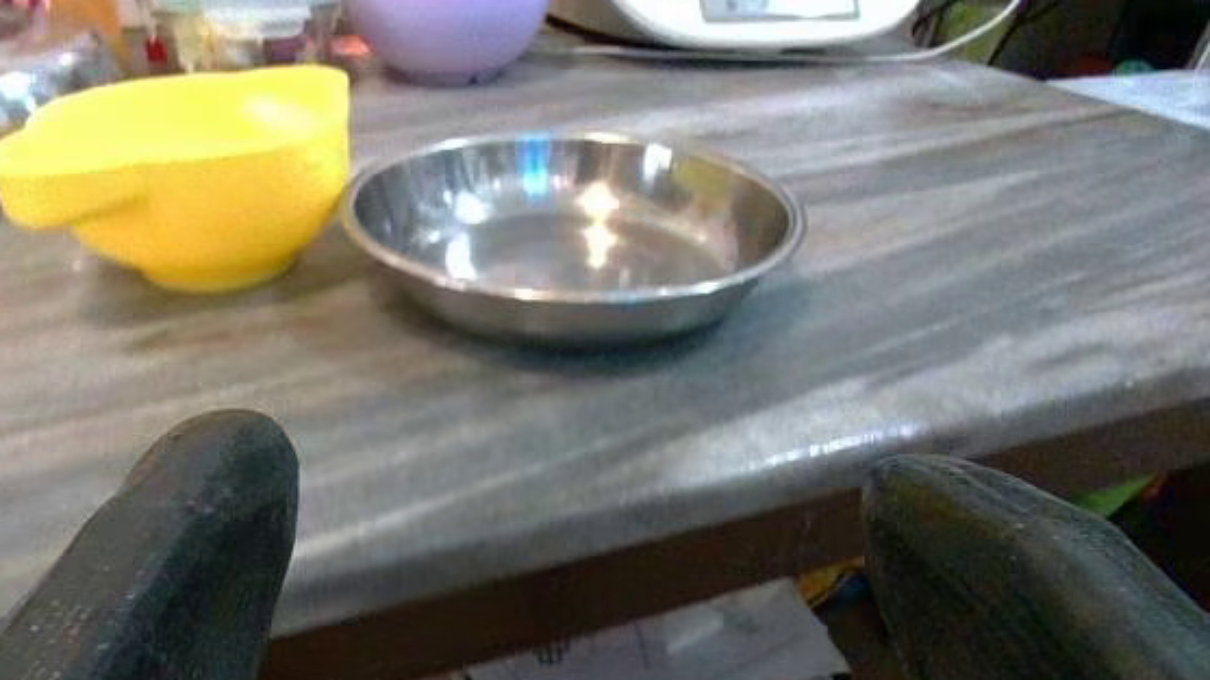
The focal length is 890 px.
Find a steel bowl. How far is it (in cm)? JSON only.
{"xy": [570, 227], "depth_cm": 35.1}
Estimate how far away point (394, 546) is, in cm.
21.1
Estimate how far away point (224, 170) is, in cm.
27.3
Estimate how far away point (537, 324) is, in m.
0.27
